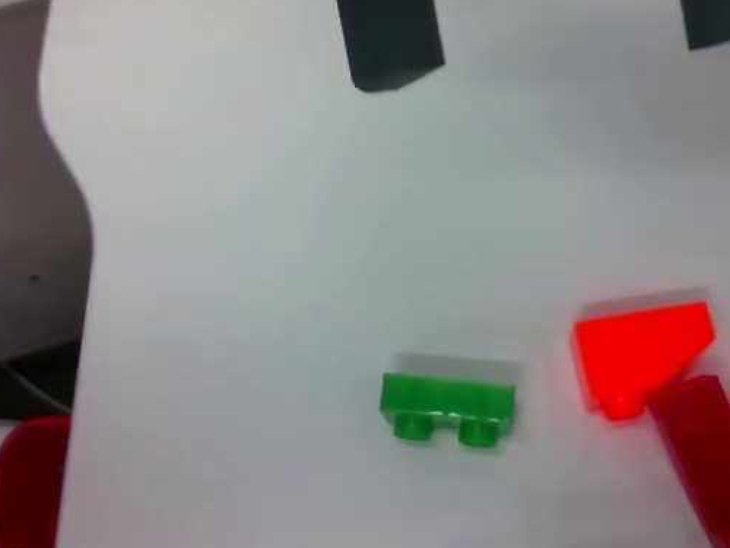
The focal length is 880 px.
| point (606, 390) depth value | 8.2 in |
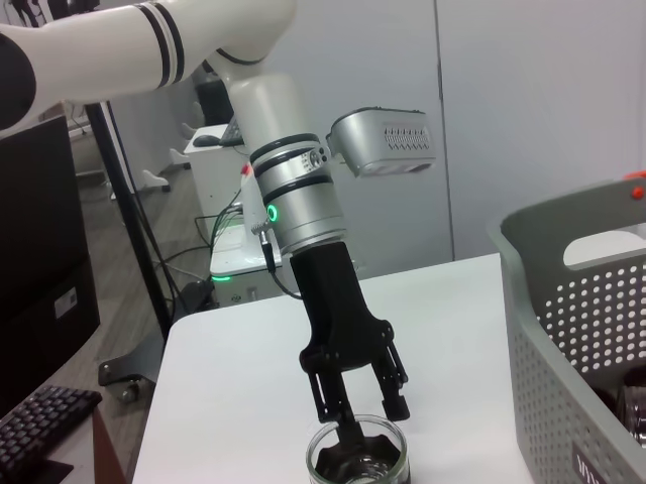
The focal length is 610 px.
| point (103, 123) depth value | 54.7 in |
